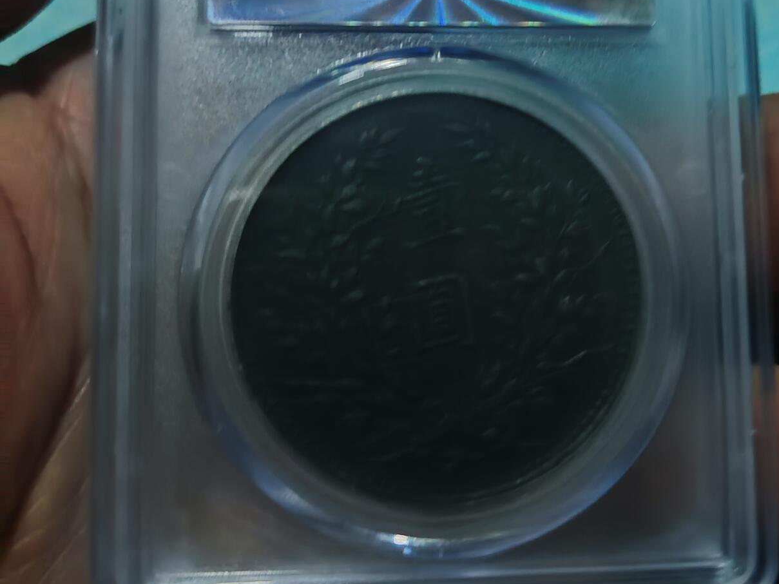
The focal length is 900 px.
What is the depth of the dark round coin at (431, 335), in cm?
8.8
